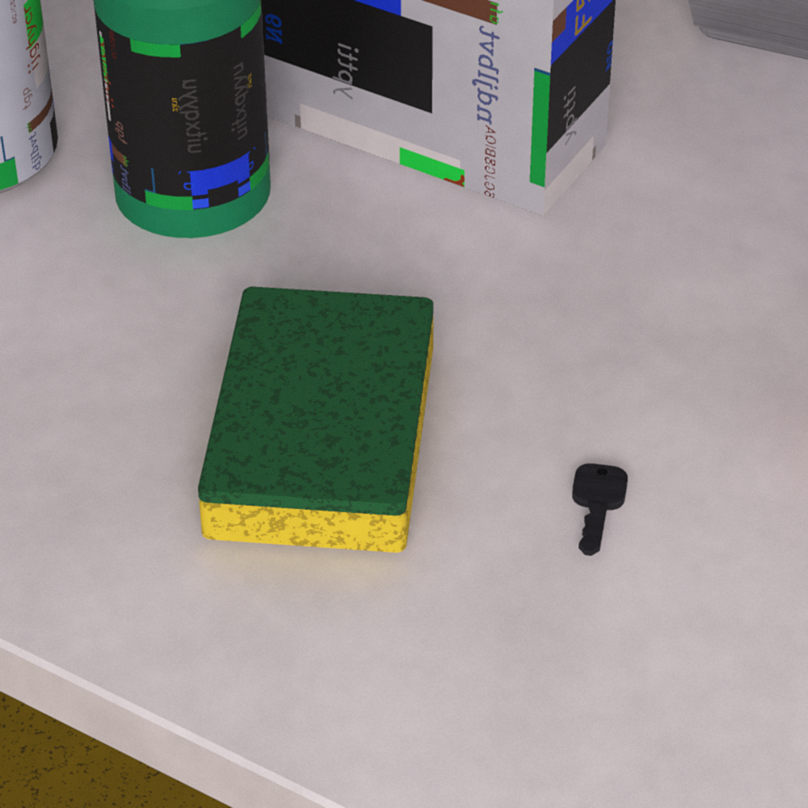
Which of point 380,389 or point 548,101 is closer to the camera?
point 380,389

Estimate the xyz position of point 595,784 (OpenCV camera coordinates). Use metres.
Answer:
(0.063, 0.125, 0.774)

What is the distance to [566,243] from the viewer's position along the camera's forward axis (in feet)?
3.21

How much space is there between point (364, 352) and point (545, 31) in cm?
15.1

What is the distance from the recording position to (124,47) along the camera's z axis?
0.92m

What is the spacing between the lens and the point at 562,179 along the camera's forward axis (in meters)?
1.00

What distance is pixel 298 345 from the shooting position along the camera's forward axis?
2.933 feet

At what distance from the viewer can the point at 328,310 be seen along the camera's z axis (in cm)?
90.9

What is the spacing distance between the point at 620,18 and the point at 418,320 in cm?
26.3

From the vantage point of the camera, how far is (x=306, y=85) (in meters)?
1.02

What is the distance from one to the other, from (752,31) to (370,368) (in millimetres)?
295

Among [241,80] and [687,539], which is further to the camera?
[241,80]

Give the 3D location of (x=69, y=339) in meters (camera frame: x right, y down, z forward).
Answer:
(-0.132, -0.025, 0.936)

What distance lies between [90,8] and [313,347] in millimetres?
293

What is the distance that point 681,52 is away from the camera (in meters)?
1.08

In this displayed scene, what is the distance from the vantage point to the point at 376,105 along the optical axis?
3.293 ft

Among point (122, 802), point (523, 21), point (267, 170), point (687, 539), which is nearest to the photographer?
point (687, 539)
